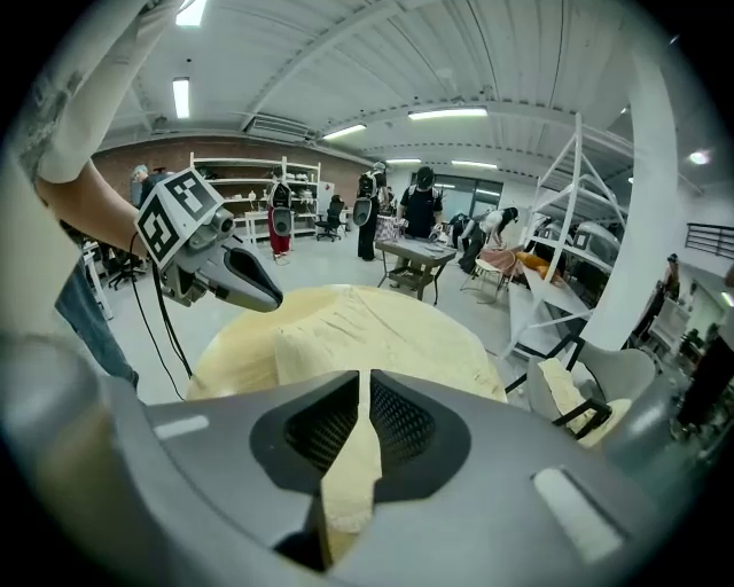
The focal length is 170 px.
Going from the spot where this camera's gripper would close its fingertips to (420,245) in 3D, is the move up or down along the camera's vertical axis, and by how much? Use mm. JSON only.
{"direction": "up", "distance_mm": 437}

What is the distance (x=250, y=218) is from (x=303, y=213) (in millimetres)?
1814

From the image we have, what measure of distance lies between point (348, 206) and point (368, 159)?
1.83 m

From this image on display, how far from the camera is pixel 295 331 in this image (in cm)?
34.1

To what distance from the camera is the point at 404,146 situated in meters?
4.15

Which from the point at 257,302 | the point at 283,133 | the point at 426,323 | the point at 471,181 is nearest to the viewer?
the point at 257,302

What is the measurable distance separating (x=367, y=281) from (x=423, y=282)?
1024 millimetres

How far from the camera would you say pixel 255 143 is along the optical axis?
293.1cm

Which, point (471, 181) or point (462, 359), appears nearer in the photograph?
point (462, 359)

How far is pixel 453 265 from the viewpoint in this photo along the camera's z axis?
351.9cm

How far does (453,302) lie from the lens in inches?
82.93

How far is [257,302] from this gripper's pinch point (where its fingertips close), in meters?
0.15

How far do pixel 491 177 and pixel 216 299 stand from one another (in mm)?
7055

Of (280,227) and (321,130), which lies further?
(321,130)

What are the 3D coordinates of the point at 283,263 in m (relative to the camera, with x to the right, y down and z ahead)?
(-1.387, -0.364, 2.669)

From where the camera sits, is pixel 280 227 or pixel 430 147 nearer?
pixel 280 227

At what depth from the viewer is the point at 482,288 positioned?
260.8 centimetres

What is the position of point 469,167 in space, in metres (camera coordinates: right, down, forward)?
(3.247, -3.760, 4.442)

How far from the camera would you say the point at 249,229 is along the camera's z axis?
290.8cm

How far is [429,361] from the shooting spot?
0.31 m

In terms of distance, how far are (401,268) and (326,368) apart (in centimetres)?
175.6

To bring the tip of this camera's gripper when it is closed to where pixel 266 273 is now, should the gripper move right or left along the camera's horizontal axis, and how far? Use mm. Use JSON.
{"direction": "left", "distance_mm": 132}

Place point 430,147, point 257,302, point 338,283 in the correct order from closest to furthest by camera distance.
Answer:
point 257,302 < point 338,283 < point 430,147

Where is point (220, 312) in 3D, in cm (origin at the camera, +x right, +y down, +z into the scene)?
(-144.3, 26.7, 138.2)

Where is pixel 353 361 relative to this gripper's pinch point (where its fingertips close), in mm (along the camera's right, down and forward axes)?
(-19, 85, 189)

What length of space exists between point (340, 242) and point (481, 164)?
4.25 metres

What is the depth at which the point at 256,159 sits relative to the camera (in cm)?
280.0
